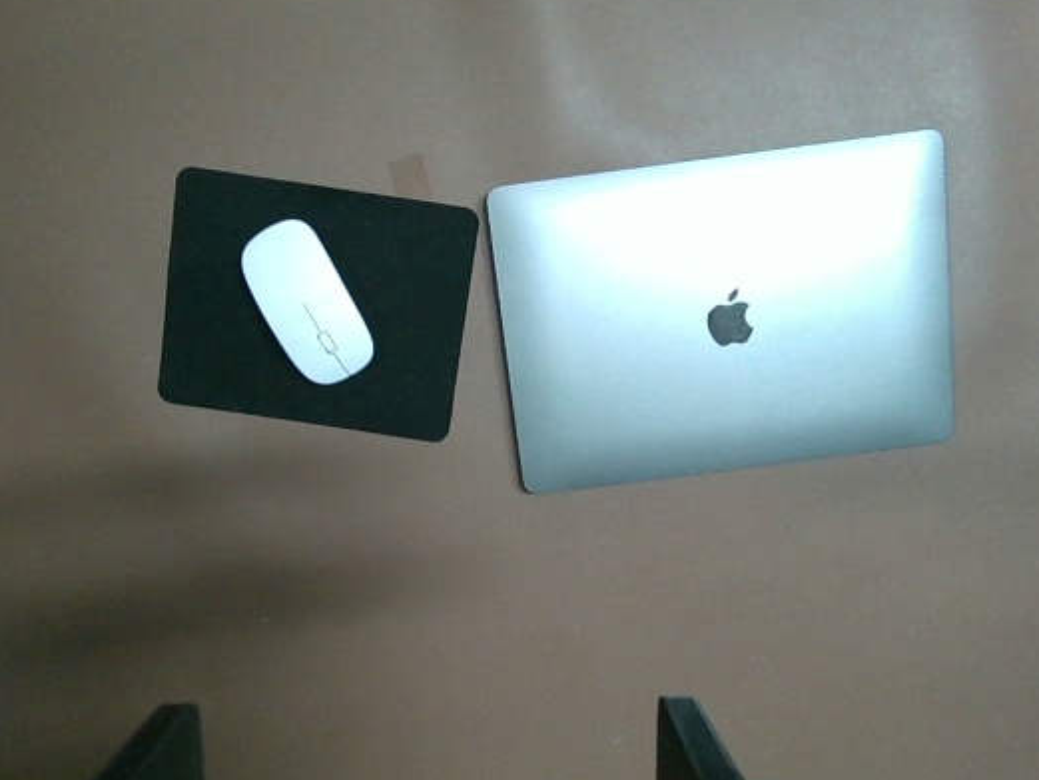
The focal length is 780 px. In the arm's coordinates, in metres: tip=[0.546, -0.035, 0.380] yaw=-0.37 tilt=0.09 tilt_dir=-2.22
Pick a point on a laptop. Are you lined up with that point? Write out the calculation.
Laptop: pixel (740, 312)
Spot straight below the gripper: (482, 416)
Error right in the picture ≈ 0.176 m
Error up in the picture ≈ 0.071 m
Picture right, in the arm's axes = (cos(yaw), sin(yaw)) = (cos(-0.37), sin(-0.37)) = (0.932, -0.362)
Picture up, in the arm's axes = (-sin(yaw), cos(yaw)) = (0.362, 0.932)
Move = error right × picture right + error up × picture up = 0.176 × (0.932, -0.362) + 0.071 × (0.362, 0.932) = (0.190, 0.002) m
Goal = tip + move = (0.546, -0.035) + (0.190, 0.002) = (0.736, -0.033) m
Distance to move = √(0.190² + 0.002²) = 0.190 m
Lined up (within 0.02 m)? 0.190 ≥ 0.02, so no
